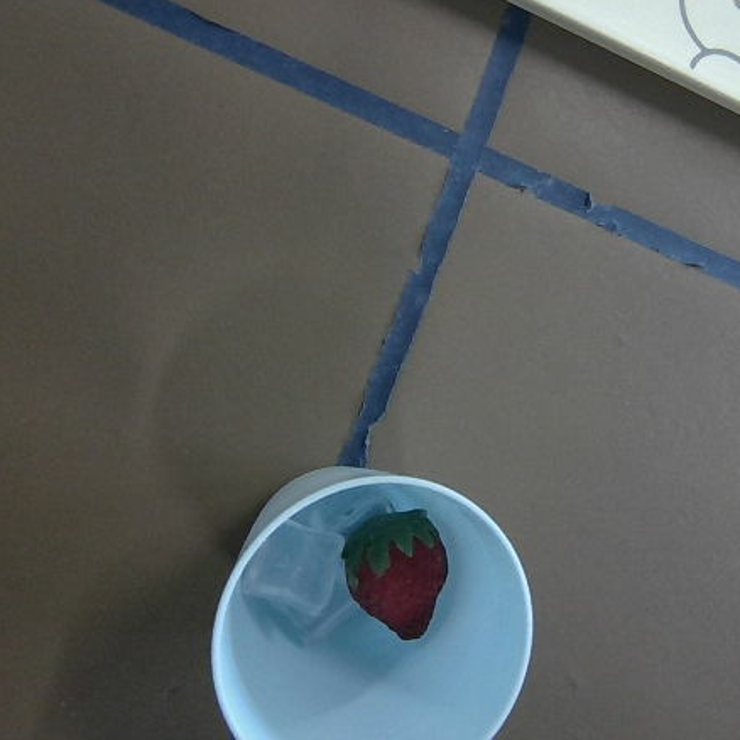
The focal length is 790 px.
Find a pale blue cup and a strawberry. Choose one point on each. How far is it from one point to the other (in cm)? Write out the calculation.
Pale blue cup: at (364, 685), depth ≈ 23.0 cm
Strawberry: at (392, 555), depth ≈ 24.0 cm
Offset across the image ≈ 3.6 cm
Depth offset = 24.0 - 23.0 = 1.0 cm
Straight-line distance = √(offset across the image² + depth offset²) = √(3.6² + 1.0²) = 3.7 cm
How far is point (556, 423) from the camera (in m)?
0.284
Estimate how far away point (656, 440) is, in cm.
29.4
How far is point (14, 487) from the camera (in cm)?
24.2
